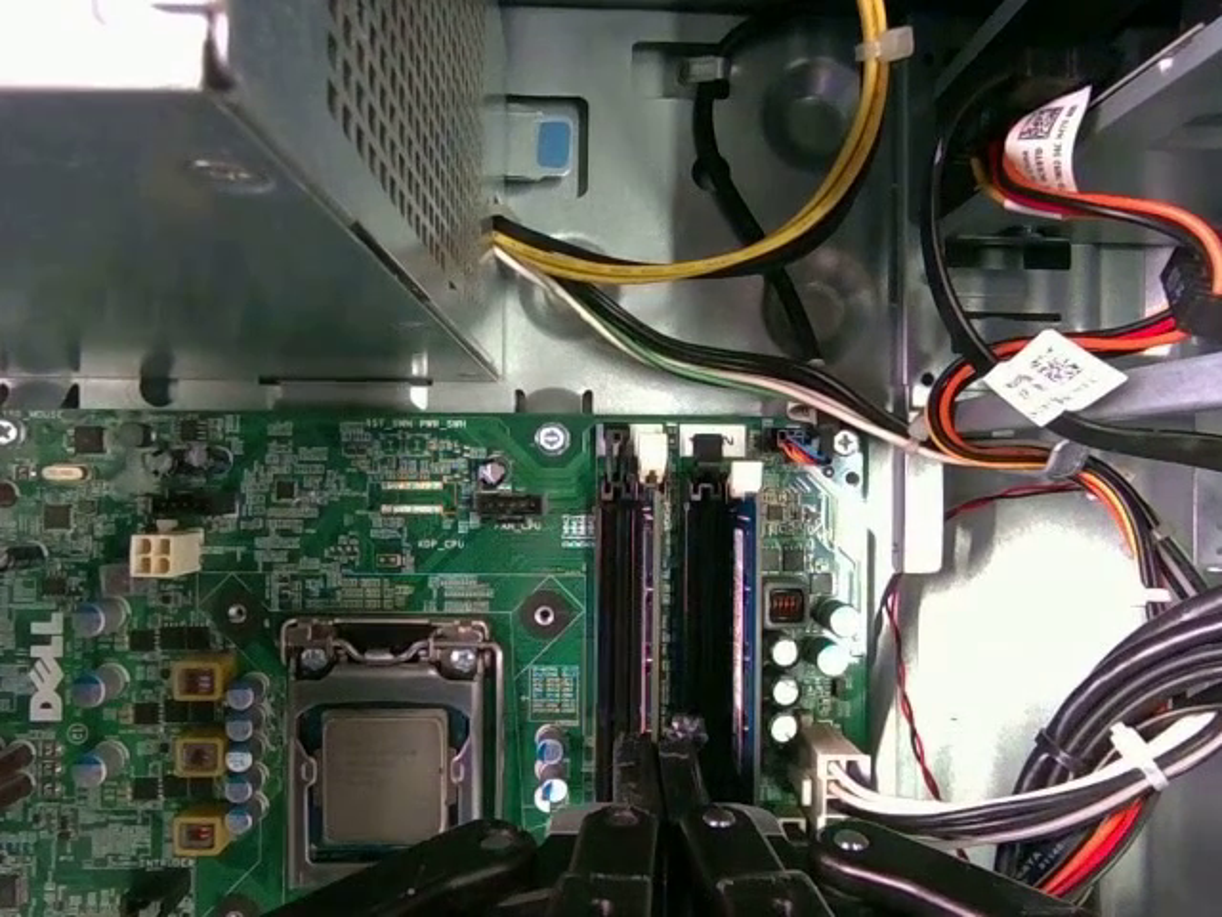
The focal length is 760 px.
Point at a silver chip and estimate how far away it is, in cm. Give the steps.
Pixel: (384, 759)
Opposite edges: (384, 711), (384, 845)
Span in pixels = 845 - 711 = 134 px
Real span ≈ 3.2 cm
Distance from the camera = focal length · real span / span in pixels = 760 · 3.2 / 134 = 18.1 cm
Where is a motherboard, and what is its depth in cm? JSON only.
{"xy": [308, 640], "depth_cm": 18.2}
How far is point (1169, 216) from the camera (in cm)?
11.8
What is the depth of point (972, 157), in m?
0.16
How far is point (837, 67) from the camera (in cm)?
20.0
